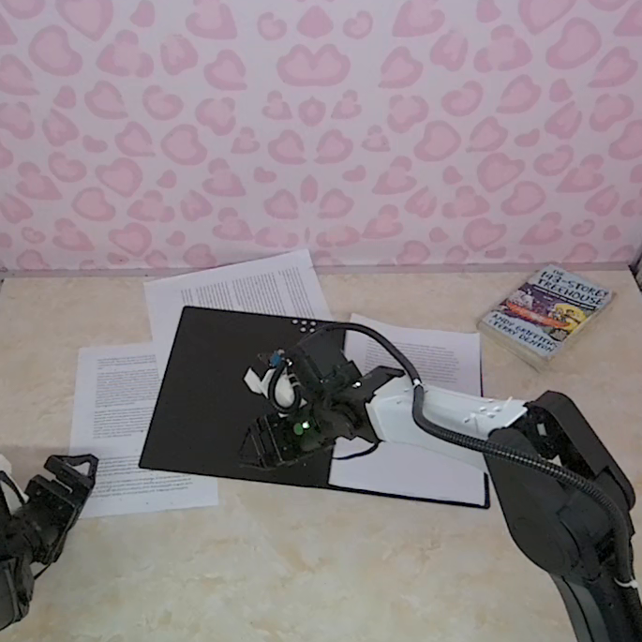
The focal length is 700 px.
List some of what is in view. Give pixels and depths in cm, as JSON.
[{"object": "back printed paper sheet", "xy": [288, 282], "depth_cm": 122.1}, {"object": "left middle printed sheet", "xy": [137, 369], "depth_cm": 110.1}, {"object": "colourful paperback book", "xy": [540, 317], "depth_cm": 113.9}]
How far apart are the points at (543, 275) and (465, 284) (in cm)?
13.0
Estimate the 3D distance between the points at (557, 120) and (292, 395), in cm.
58.3
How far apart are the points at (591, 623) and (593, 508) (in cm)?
12.2
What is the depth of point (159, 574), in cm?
89.4
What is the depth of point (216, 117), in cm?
104.4
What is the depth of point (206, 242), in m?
1.225
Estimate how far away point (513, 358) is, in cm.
111.3
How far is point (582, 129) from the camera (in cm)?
106.5
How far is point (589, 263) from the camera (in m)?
1.268
